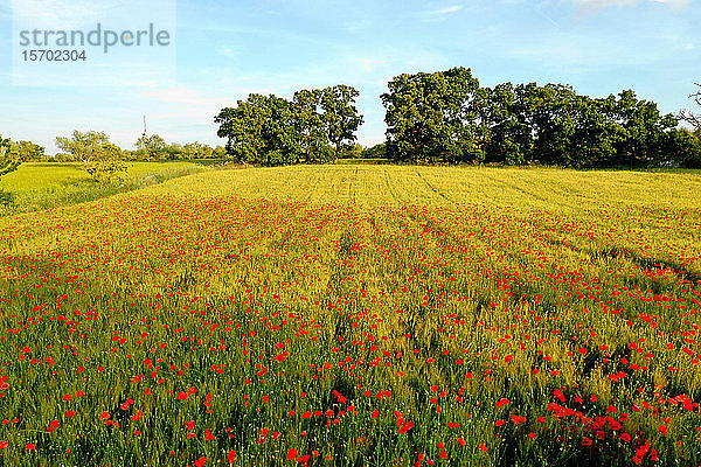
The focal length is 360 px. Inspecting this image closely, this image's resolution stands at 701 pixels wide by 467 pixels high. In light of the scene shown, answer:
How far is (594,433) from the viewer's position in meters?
2.64

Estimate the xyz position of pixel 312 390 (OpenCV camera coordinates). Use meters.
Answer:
(-0.33, 1.38, 3.12)

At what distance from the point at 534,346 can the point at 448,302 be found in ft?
4.36

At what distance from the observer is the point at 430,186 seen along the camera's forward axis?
24.9 m

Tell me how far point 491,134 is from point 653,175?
25.7 metres

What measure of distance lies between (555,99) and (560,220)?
50.9 m

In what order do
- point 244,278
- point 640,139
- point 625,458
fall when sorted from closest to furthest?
point 625,458 < point 244,278 < point 640,139

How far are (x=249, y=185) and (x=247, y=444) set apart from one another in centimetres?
2448

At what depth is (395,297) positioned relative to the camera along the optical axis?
5.51 m

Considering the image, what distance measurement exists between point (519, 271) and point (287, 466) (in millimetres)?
5566

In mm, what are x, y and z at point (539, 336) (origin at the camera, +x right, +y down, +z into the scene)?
(2185, 1197, 4113)

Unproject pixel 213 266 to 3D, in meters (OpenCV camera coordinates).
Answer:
(-2.70, 0.66, 7.00)

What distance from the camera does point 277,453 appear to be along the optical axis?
7.82ft

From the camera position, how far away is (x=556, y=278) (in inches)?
235

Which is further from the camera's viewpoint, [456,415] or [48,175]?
[48,175]

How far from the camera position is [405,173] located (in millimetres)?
35844

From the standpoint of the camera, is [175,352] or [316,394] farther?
[175,352]

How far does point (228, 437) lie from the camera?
2.55 meters

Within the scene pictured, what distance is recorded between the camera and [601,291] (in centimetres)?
551

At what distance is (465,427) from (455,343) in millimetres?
1422

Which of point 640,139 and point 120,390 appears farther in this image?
point 640,139

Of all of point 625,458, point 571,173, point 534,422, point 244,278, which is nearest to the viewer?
point 625,458

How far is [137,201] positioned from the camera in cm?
1661
